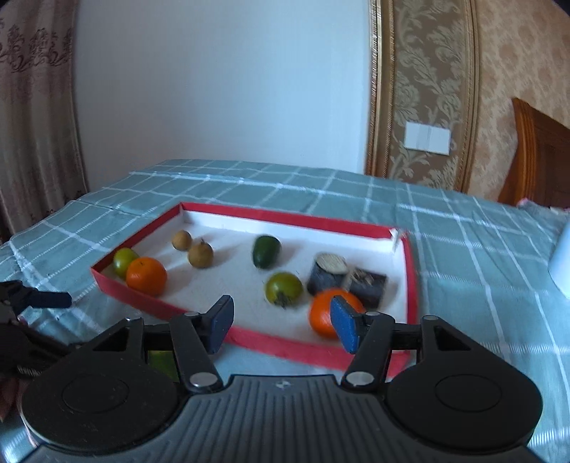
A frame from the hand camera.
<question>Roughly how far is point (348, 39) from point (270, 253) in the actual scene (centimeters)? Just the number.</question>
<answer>83.4</answer>
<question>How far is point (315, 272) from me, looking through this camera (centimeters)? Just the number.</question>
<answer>25.1</answer>
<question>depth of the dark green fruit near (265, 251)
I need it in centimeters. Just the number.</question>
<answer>29.1</answer>
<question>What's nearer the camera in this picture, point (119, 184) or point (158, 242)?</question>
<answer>point (158, 242)</answer>
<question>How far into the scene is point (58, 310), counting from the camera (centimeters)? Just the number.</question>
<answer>21.6</answer>
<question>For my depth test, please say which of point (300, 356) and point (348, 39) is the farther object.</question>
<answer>point (348, 39)</answer>
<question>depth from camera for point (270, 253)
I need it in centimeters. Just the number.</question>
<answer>29.4</answer>
